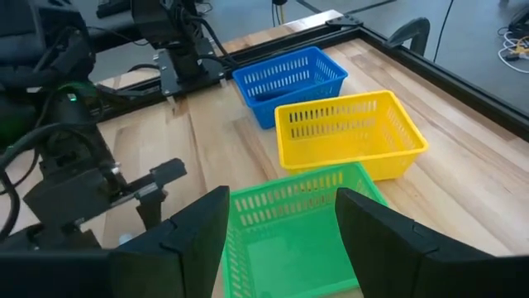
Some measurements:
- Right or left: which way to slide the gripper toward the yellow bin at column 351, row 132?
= right
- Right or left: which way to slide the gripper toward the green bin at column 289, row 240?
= right
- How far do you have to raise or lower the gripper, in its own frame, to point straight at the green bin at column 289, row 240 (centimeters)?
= 13.4 down
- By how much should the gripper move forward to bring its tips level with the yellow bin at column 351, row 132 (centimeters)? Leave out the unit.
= 26.5
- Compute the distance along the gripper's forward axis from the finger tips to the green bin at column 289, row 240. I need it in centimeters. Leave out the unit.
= 13.7
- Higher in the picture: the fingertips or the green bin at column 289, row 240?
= the fingertips
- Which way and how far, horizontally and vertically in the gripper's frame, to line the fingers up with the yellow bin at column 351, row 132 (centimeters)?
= 11.3 to the right, 5.2 down
